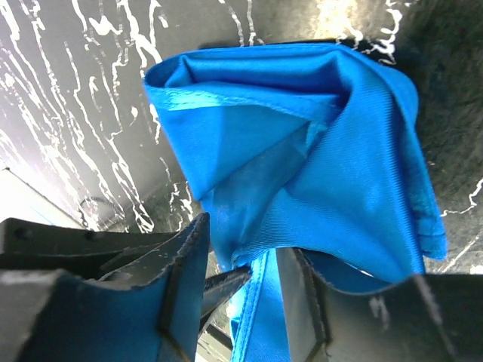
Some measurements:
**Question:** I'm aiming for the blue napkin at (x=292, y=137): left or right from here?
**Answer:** Right

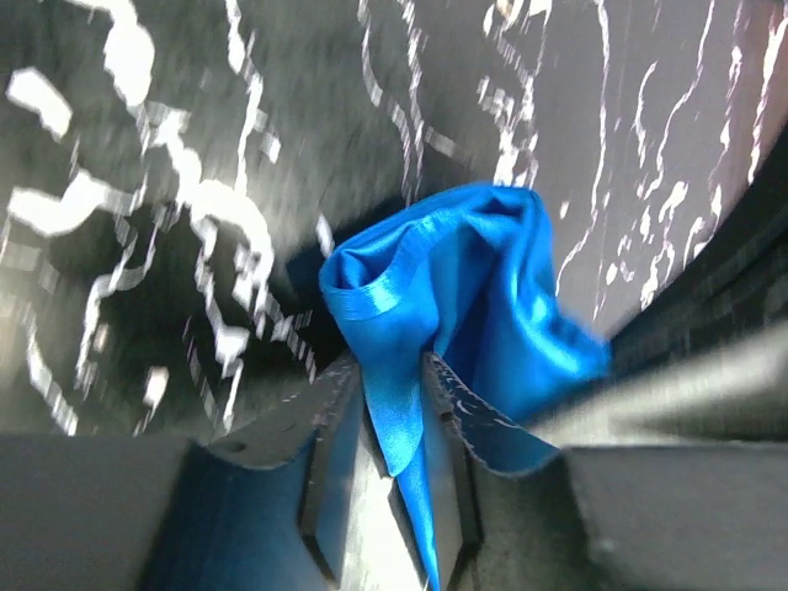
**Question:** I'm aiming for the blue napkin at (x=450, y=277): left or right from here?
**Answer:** Right

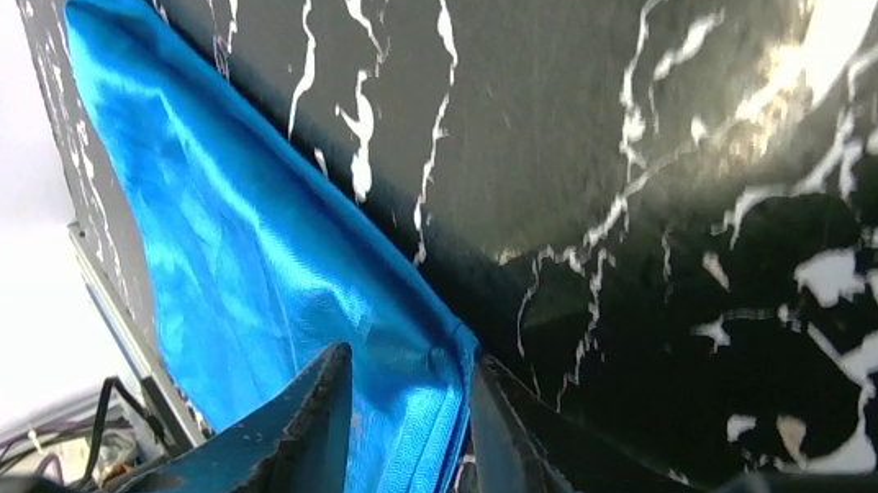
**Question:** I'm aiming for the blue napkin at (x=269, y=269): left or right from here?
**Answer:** Left

